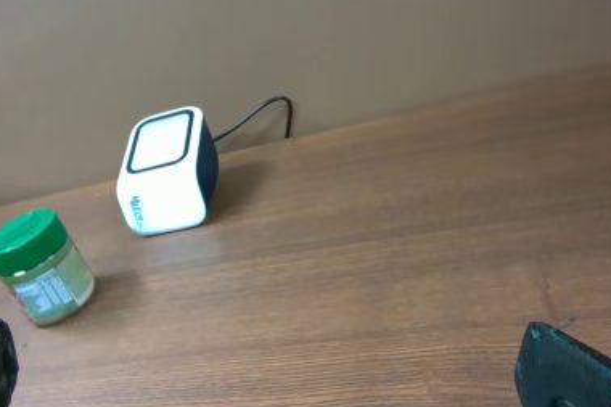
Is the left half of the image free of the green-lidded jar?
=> No
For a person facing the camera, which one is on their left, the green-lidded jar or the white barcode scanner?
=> The white barcode scanner
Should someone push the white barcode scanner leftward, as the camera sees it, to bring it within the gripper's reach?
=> No
